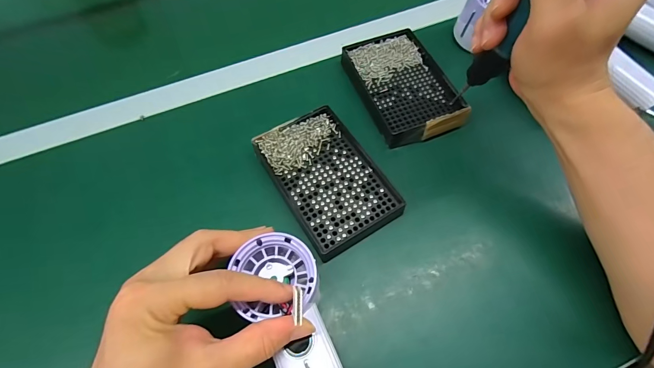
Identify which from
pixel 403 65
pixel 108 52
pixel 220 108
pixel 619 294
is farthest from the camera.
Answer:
pixel 108 52

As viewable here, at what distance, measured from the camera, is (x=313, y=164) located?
326 mm

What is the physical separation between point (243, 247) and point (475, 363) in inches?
7.78

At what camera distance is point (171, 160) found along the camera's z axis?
45.6 cm

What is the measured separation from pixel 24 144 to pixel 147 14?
2.774ft

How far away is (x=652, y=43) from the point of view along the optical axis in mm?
397

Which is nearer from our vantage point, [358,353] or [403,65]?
[358,353]

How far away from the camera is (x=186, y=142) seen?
1.528 feet

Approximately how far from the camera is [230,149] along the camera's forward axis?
493 millimetres

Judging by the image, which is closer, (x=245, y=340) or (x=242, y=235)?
(x=245, y=340)

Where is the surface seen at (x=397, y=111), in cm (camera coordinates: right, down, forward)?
(7.5, -7.7, 35.5)

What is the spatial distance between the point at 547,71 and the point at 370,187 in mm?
160

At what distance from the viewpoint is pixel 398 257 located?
293 mm

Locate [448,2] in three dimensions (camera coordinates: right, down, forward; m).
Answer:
(0.144, -0.216, 0.398)

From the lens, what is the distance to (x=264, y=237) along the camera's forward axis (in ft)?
0.813

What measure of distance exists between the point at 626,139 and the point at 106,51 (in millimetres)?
1347

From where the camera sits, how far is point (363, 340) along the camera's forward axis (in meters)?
0.264

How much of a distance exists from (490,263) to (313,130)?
0.675 ft

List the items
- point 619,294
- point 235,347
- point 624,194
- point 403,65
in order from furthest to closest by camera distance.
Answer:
point 403,65 → point 619,294 → point 624,194 → point 235,347

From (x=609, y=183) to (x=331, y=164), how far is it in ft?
0.699

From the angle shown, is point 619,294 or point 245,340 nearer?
point 245,340

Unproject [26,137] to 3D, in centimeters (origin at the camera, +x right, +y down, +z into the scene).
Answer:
(-41.6, -6.4, 46.5)

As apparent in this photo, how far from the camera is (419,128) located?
33.6cm
